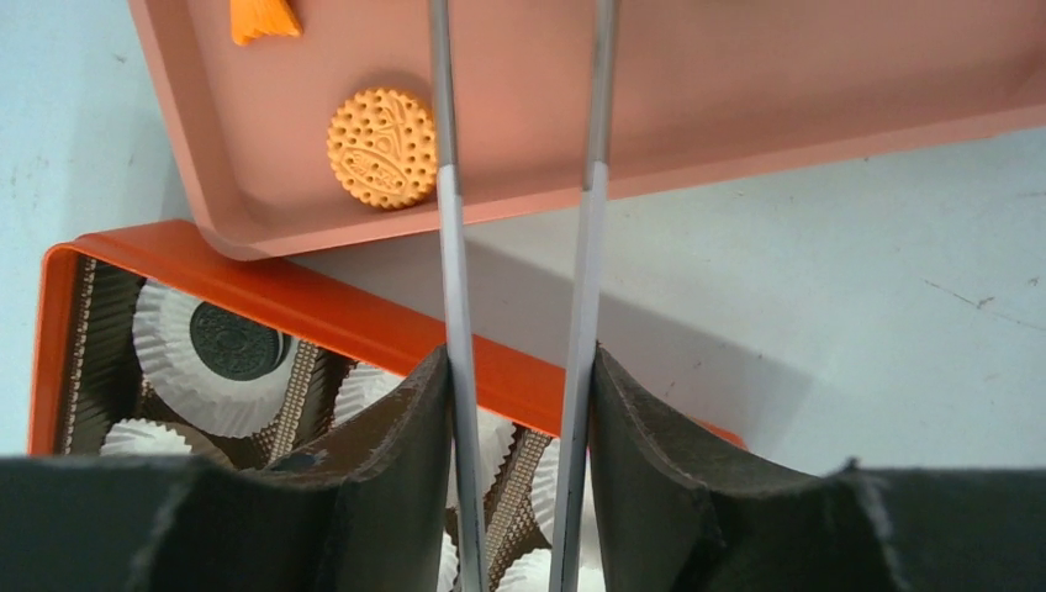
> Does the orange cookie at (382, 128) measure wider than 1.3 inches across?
Yes
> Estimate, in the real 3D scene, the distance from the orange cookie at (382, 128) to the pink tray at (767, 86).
The distance from the orange cookie at (382, 128) to the pink tray at (767, 86) is 6.1 inches.
